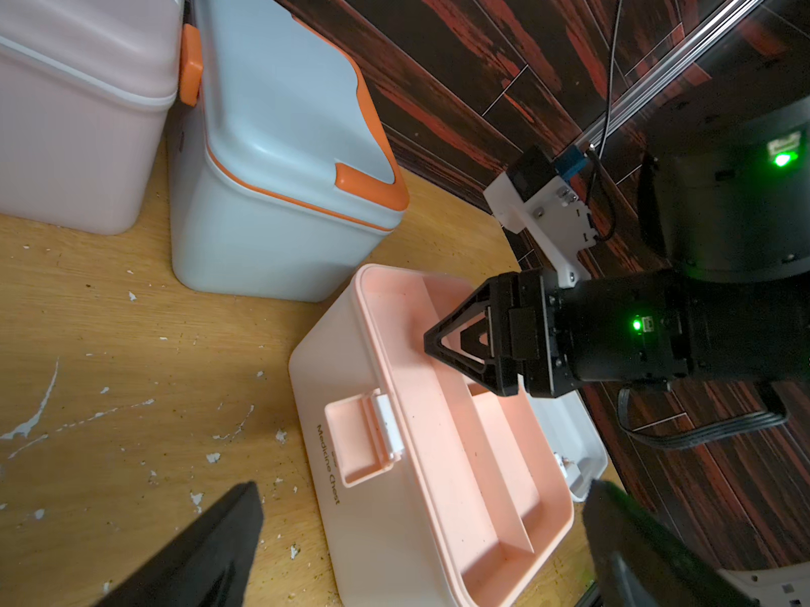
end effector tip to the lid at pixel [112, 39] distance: 251 millimeters
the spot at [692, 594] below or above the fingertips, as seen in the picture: below
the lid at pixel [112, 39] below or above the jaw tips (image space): above
